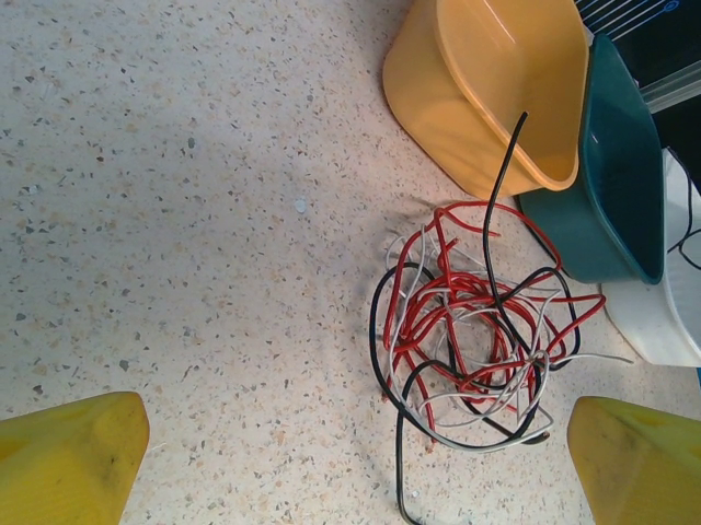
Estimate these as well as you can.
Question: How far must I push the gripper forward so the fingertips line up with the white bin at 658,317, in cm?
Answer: Around 27.1 centimeters to go.

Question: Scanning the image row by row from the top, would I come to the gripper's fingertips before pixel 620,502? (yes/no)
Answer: Yes.

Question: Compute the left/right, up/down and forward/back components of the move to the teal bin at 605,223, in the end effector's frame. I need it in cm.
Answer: You'd move 18.6 centimeters right, 4.6 centimeters down and 23.3 centimeters forward.

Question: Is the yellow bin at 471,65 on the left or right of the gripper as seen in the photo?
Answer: Confirmed: right.

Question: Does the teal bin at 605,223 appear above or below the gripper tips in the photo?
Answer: In the photo, the teal bin at 605,223 is above the gripper tips.

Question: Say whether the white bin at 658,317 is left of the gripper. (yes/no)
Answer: no

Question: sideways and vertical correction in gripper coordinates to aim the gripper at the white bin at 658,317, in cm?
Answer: Move 28.7 centimeters right and 15.7 centimeters down.

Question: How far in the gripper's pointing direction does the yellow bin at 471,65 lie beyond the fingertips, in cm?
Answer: 35.0 centimeters ahead.

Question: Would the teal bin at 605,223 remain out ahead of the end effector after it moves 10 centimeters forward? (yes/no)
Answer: yes

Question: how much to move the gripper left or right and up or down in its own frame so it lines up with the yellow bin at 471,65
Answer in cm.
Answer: Go 10.0 centimeters right and 5.8 centimeters up.

